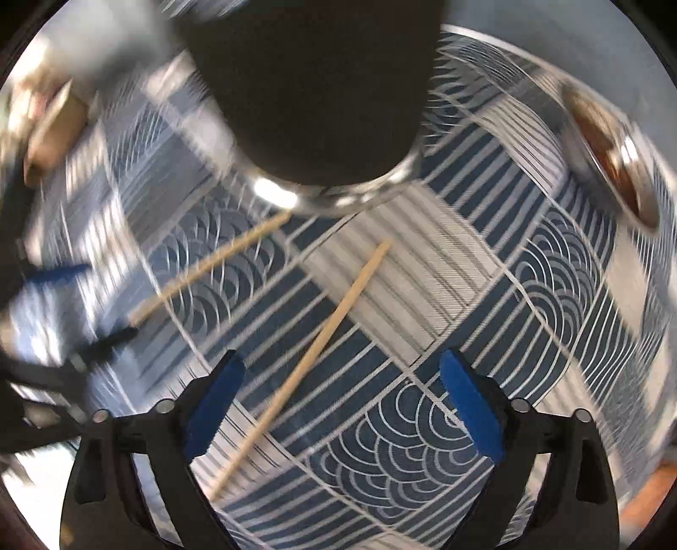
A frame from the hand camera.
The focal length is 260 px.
point (386, 248) depth - 0.106 metres
point (314, 312) depth - 0.102 metres
d(point (320, 314), point (257, 480)) - 0.085 metres
farther one between point (211, 168) and point (332, 462) - point (211, 168)
point (351, 397) depth (from camera) - 0.095 metres
point (320, 314) depth (from camera) - 0.102 metres
